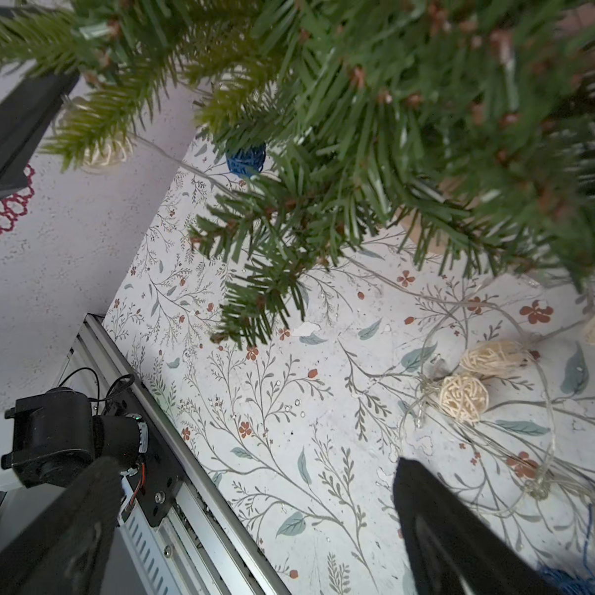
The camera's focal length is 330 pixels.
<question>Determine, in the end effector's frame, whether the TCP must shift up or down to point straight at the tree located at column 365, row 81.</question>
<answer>Up.</answer>
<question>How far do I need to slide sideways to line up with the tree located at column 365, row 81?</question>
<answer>2.3 centimetres to the right.</answer>
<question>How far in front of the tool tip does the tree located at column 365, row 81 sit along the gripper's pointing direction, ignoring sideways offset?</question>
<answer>Around 2.3 centimetres.</answer>
